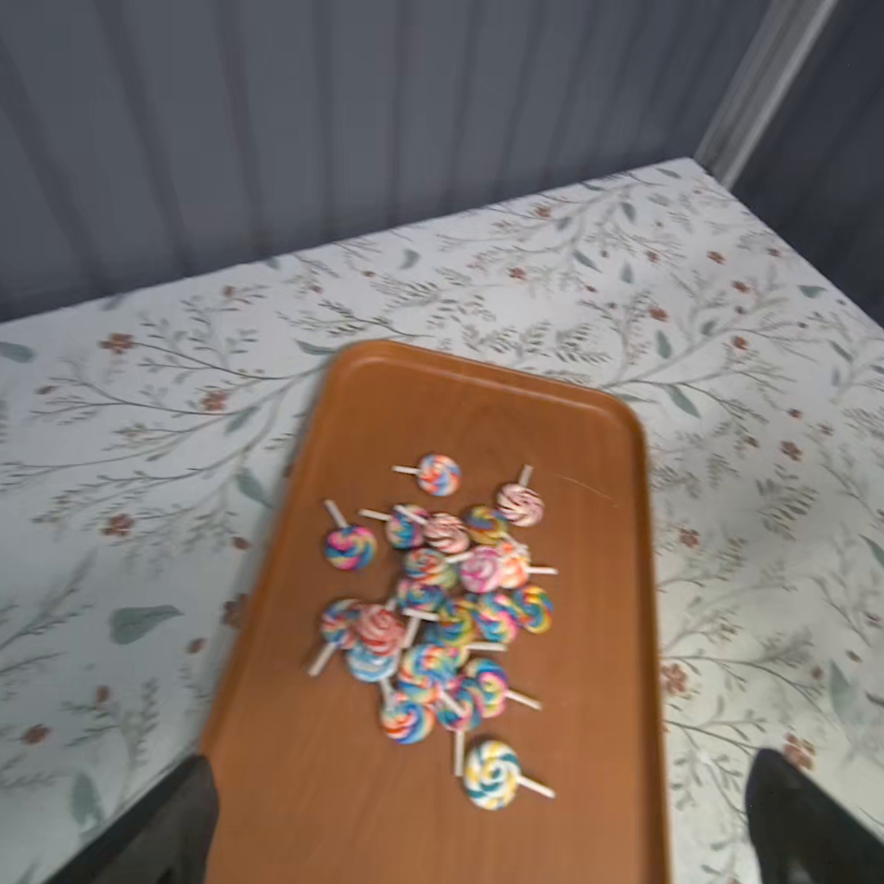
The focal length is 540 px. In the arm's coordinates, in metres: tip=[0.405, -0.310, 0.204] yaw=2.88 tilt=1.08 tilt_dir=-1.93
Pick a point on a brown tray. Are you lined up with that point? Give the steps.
Brown tray: at (358, 855)
Going straight down, the gripper lands at: (403, 830)
Offset right in the image ~ -0.020 m
Offset up in the image ~ -0.008 m
Image right, in the arm's axes = (cos(yaw), sin(yaw)) = (cos(2.88), sin(2.88)) = (-0.966, 0.259)
Image up, in the arm's axes = (-sin(yaw), cos(yaw)) = (-0.259, -0.966)
Move = offset right * image right + offset up * image up = -0.020 * (-0.966, 0.259) + (-0.008) * (-0.259, -0.966) = (0.021, 0.003) m
New position = tip + move = (0.405, -0.310) + (0.021, 0.003) = (0.426, -0.307) m
Distance to move = sqrt(0.021**2 + 0.003**2) = 0.021 m
Lined up (within 0.02 m)? 0.021 >= 0.02, so no
